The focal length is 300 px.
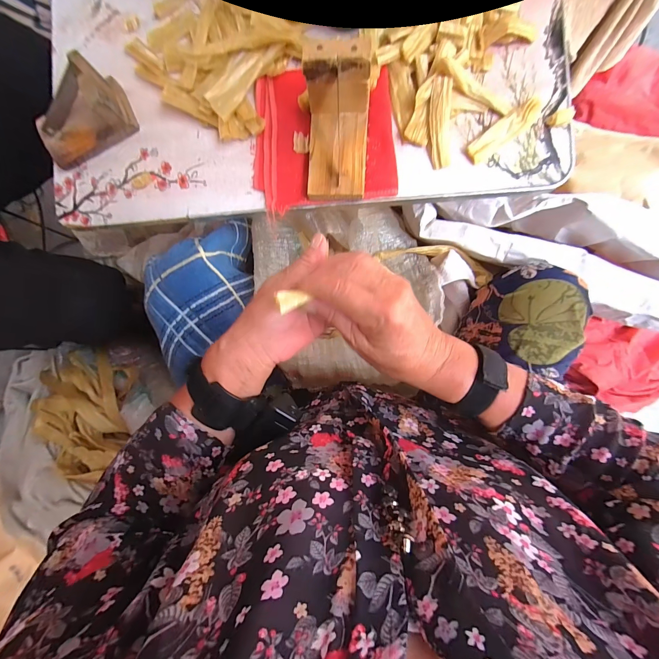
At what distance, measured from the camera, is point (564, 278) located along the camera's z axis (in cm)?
33.1

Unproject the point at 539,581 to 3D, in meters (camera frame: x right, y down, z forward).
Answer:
(0.106, 0.127, 0.152)

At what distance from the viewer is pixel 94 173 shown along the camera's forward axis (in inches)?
15.16

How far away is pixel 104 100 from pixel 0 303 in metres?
0.505

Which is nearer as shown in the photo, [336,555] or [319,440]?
[336,555]

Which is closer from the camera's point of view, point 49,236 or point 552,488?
point 552,488

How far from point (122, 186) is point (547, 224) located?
57.6cm

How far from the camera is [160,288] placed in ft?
1.190

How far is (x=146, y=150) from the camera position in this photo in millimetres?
376

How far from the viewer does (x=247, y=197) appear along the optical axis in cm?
35.4

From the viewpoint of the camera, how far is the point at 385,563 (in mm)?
154

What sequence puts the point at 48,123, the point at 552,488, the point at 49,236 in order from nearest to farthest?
the point at 552,488, the point at 48,123, the point at 49,236

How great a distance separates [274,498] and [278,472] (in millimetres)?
19

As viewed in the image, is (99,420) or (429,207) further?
(99,420)

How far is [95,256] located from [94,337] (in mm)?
166

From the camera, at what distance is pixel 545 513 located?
193 millimetres

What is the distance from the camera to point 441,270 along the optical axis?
428mm

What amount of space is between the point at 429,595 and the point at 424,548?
0.076ft

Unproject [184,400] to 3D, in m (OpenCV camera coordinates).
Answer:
(-0.126, 0.062, 0.265)

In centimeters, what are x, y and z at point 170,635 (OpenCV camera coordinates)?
(-6.8, 12.9, 12.8)

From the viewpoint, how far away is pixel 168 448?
25.2cm

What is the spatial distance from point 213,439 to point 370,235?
0.348m

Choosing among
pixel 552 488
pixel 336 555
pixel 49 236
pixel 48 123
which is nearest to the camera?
pixel 336 555
